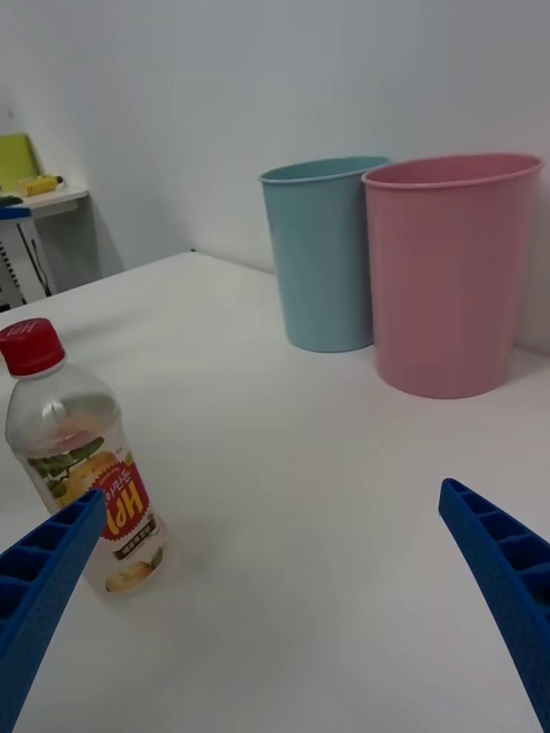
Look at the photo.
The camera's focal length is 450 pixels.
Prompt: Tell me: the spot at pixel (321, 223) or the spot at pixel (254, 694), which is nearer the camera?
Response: spot at pixel (254, 694)

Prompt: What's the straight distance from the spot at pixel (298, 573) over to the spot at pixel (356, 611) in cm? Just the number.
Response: 5.0

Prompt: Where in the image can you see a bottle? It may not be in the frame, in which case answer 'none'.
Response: (81, 458)

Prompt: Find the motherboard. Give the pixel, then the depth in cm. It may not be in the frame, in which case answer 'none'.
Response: none

